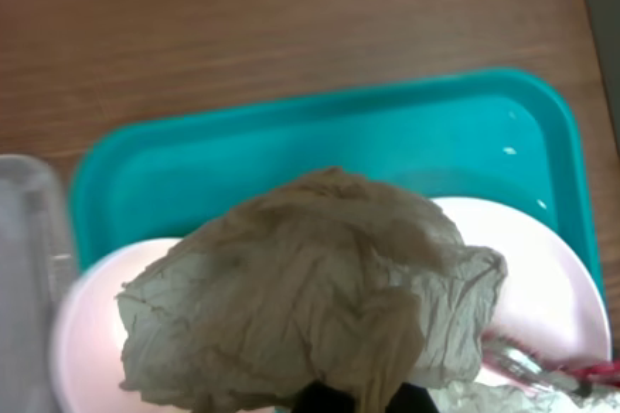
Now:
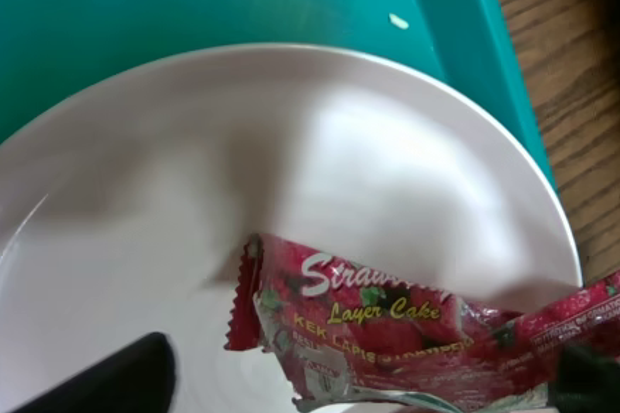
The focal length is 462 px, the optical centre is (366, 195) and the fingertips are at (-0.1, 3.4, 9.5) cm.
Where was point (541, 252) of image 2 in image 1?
[591, 339]
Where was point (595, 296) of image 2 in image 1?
[616, 367]
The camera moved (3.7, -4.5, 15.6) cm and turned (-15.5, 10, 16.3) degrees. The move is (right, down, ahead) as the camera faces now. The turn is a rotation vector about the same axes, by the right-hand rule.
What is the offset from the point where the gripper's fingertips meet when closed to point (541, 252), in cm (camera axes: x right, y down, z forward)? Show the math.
Same point in image 1: (591, 339)
Lens distortion: small
With the camera's turn undone = (591, 339) rotated by (15.5, -10, -16.3) degrees = (505, 155)
Parallax in y = 155 − 252 = -97 px
Pixels from centre = 155 − 195 = -40 px
Depth = (focal length × move down − pixels from centre × move ahead) / parallax = (462 × (-4.5) − (-40) × 15.6) / (-97) = (-2079 − (-624)) / (-97) = -1455 / (-97) = 15.0 cm
Right of the camera = (x − centre x) × depth / focal length = (541 − 366) × 15.0 / 462 = 5.7 cm
Down from the camera = (y − centre y) × depth / focal length = (252 − 195) × 15.0 / 462 = 1.9 cm
From the fingertips = (right, down, depth) − fingertips = (5.7, 1.9, 15.0) − (-0.1, 3.4, 9.5) = (5.8, -1.5, 5.5) cm
Would the fingertips close on that exact spot? no
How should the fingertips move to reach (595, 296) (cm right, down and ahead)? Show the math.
Same point in image 1: (616, 367)
Lens distortion: small
With the camera's turn undone = (616, 367) rotated by (15.5, -10, -16.3) degrees = (529, 172)
Parallax in y = 172 − 296 = -124 px
Pixels from centre = 172 − 195 = -23 px
Depth = (focal length × move down − pixels from centre × move ahead) / parallax = (462 × (-4.5) − (-23) × 15.6) / (-124) = (-2079 − (-358.8)) / (-124) = -1720.2 / (-124) = 13.9 cm
Right of the camera = (x − centre x) × depth / focal length = (595 − 366) × 13.9 / 462 = 6.9 cm
Down from the camera = (y − centre y) × depth / focal length = (296 − 195) × 13.9 / 462 = 3.0 cm
From the fingertips = (right, down, depth) − fingertips = (6.9, 3.0, 13.9) − (-0.1, 3.4, 9.5) = (7.0, -0.4, 4.4) cm
Would the fingertips close on that exact spot? no
